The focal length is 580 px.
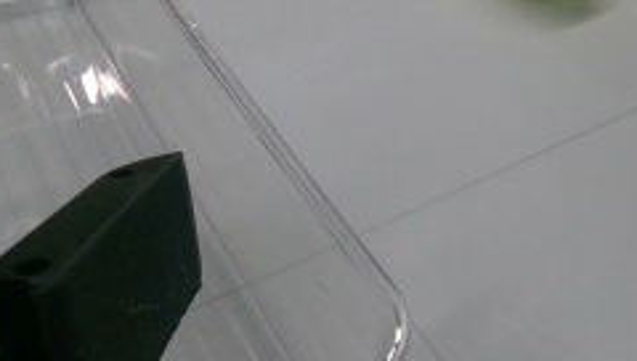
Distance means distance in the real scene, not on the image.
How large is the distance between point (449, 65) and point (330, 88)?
2.28 inches

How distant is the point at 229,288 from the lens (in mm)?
172

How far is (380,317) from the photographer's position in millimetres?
166

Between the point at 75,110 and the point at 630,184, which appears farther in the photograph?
the point at 75,110

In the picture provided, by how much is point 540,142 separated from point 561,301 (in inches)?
3.01

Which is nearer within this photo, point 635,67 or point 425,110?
point 425,110

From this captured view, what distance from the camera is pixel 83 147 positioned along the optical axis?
8.60 inches

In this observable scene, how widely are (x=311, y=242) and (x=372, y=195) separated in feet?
0.098

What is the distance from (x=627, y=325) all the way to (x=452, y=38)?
0.523 feet

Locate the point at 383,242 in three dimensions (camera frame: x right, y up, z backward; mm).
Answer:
(22, -20, -186)

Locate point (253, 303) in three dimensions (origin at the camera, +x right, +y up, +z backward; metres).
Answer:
(-0.018, -0.036, -0.169)

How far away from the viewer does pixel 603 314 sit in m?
0.170

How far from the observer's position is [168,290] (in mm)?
92

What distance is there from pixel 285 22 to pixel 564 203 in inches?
5.95

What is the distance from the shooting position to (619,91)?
0.253m

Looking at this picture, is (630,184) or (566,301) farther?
(630,184)

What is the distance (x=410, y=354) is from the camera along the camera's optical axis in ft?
0.522

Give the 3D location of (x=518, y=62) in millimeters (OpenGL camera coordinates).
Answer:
(94, 55, -264)

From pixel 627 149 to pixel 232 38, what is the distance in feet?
0.577

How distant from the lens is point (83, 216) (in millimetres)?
80

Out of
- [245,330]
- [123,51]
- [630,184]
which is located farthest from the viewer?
[123,51]

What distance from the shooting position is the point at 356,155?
214 millimetres

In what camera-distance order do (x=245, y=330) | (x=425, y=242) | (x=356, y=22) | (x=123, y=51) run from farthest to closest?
(x=356, y=22), (x=123, y=51), (x=425, y=242), (x=245, y=330)
